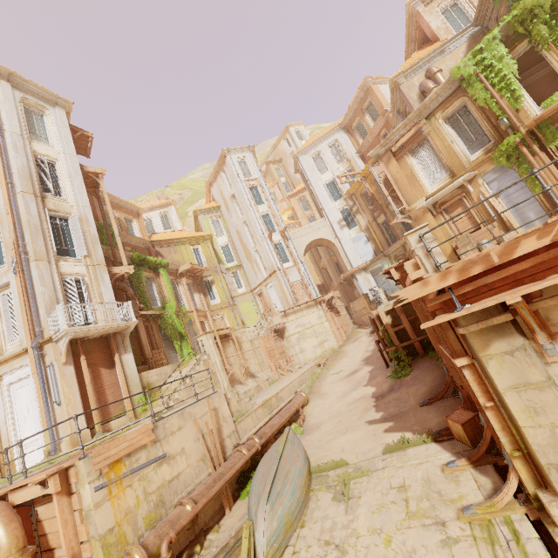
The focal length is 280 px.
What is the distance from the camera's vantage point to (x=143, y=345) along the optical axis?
17594 millimetres

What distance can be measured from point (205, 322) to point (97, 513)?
21246 millimetres

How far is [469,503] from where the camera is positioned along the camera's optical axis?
222 inches

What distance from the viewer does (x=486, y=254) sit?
4414 mm

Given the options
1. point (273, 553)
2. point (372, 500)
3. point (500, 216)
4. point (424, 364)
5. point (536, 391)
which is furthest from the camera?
point (500, 216)

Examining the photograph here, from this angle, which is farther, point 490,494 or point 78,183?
point 78,183

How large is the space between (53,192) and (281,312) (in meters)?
18.2

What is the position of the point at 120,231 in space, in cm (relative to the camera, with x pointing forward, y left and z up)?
(2433, 1380, 414)

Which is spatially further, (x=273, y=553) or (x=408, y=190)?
(x=408, y=190)

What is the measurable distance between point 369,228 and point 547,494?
91.2ft

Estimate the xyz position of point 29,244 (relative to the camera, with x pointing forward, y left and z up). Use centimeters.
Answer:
(1310, 1173, 162)

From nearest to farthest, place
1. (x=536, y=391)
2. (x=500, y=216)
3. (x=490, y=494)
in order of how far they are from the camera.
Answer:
(x=536, y=391), (x=490, y=494), (x=500, y=216)

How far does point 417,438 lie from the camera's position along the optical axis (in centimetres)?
788

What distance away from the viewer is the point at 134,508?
667 centimetres

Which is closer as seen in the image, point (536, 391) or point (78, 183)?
point (536, 391)

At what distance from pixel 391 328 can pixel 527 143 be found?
10.3 meters

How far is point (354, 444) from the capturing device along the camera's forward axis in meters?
9.49

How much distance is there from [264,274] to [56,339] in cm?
2158

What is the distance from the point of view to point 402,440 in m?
8.12

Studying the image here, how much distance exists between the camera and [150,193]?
59.1 meters

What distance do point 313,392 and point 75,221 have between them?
1702 centimetres

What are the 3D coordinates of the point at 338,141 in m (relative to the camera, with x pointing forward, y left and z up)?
(32.59, -6.98, 16.04)

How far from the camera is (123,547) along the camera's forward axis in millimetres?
6145
